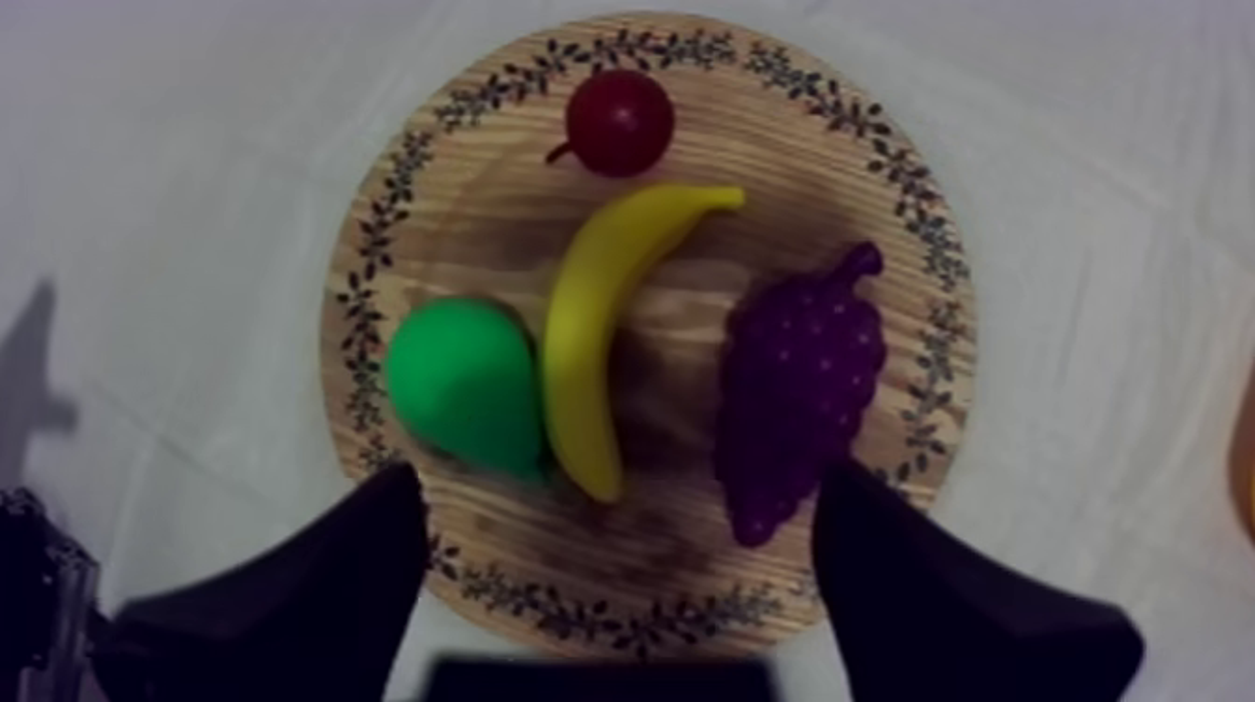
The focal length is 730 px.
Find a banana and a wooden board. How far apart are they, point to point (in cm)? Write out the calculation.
Banana: pixel (634, 230), depth ≈ 30.0 cm
Wooden board: pixel (624, 581), depth ≈ 31.7 cm
Offset across the image ≈ 15.4 cm
Depth offset = 31.7 − 30.0 = 1.7 cm
Distance = √(offset across the image² + depth offset²) = √(15.4² + 1.7²) = 15.5 cm
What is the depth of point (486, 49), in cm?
34.3
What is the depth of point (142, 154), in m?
0.357
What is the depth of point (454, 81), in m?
0.333
